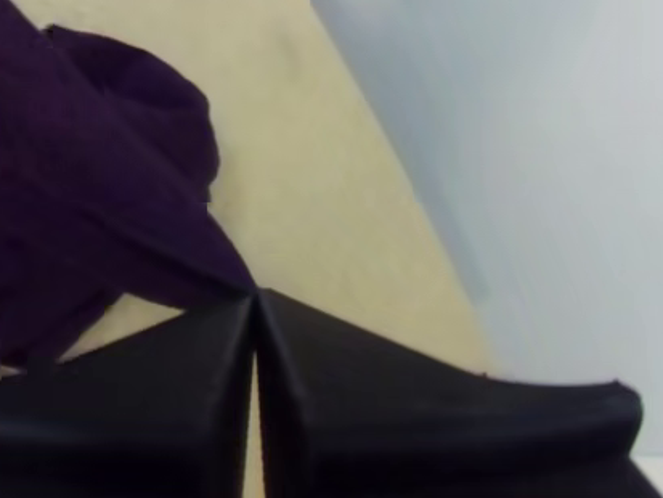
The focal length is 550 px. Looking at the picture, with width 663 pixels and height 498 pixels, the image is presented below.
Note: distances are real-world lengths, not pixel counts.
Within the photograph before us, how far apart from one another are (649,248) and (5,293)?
461mm

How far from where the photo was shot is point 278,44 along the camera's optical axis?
308mm

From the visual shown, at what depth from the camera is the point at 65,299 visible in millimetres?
199

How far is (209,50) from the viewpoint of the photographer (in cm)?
27.6

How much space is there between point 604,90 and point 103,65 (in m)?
0.34

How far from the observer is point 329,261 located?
1.068 feet

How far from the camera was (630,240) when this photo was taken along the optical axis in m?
0.43

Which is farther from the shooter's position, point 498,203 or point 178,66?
point 498,203

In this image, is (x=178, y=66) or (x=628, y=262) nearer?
(x=178, y=66)

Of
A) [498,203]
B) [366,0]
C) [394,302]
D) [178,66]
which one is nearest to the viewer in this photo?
[178,66]

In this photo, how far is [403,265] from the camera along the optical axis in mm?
370

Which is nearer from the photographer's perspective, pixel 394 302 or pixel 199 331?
pixel 199 331

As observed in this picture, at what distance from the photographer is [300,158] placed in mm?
314

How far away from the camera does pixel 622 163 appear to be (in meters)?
0.39

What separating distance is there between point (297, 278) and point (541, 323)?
34.8 centimetres

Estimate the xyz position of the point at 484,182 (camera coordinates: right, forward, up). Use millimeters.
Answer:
(137, 481, 56)

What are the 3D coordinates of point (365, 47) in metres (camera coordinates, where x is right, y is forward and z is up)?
(0.032, 0.458, 0.174)

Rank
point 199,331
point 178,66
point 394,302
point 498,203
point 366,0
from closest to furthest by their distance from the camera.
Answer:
point 199,331, point 178,66, point 394,302, point 366,0, point 498,203

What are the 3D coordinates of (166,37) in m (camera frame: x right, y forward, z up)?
(-0.084, 0.258, 0.107)

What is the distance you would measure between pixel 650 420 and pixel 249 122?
55.7 centimetres

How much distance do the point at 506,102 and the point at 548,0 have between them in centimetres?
9.4

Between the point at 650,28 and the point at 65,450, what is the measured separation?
39.8 cm

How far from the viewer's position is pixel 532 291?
53.0 cm
